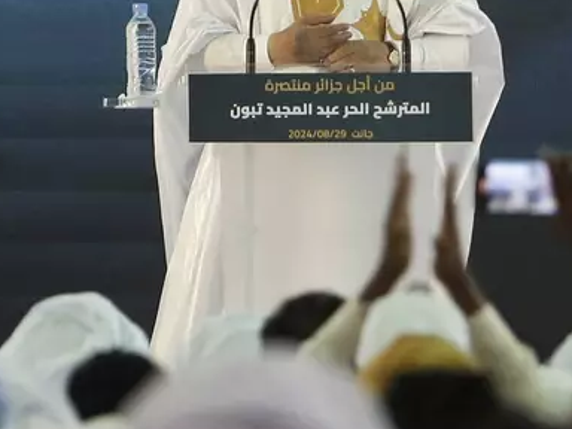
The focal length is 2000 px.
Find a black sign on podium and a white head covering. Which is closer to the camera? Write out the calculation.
Black sign on podium: at (329, 107), depth: about 484.7 cm
White head covering: at (66, 338), depth: about 322.4 cm
Comparison: 322.4 < 484.7
Closer: white head covering
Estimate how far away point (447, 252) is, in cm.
297.0
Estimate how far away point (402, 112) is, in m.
4.79
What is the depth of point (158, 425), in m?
2.44
